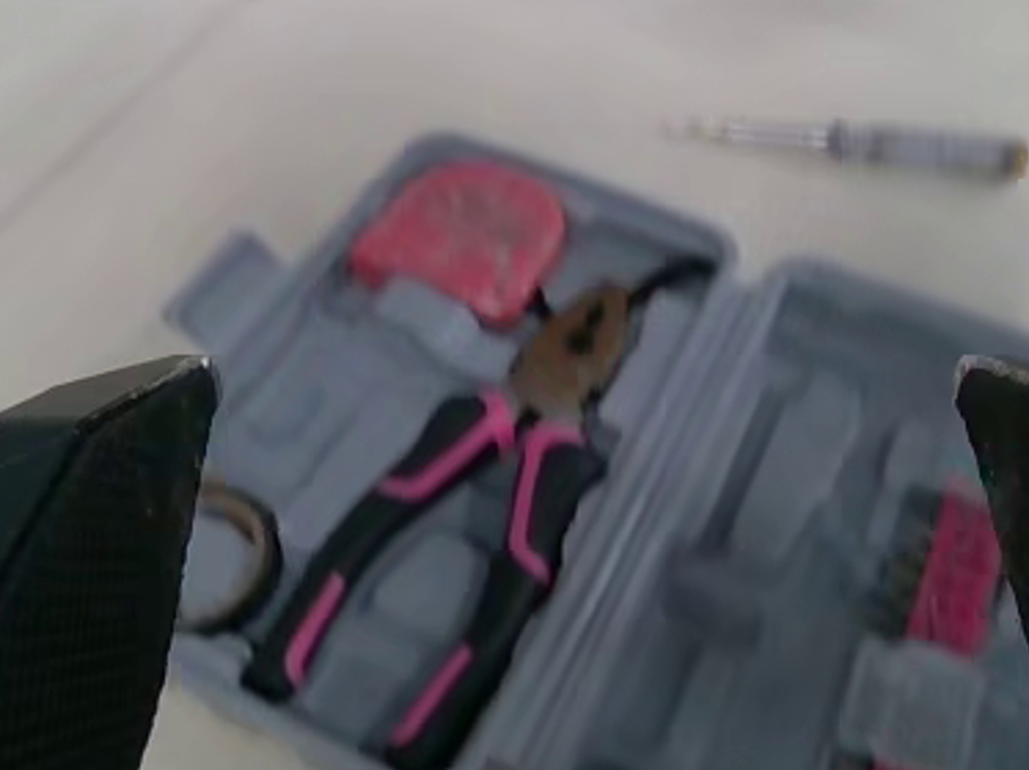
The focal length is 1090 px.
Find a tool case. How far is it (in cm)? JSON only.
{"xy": [705, 669], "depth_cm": 26.5}
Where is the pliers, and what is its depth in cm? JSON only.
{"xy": [548, 394], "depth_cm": 30.9}
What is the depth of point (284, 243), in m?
0.37
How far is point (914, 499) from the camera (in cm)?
29.2
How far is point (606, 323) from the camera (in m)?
0.33
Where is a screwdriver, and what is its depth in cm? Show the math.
Position in the image: (989, 158)
Opposite edges: (669, 125), (1028, 161)
Apparent size = √((1028 − 669)² + (161 − 125)²) = 361 px
Actual size ≈ 13.0 cm
Distance = focal length × actual size ÷ apparent size = 1090 × 13.0 ÷ 361 = 39.3 cm
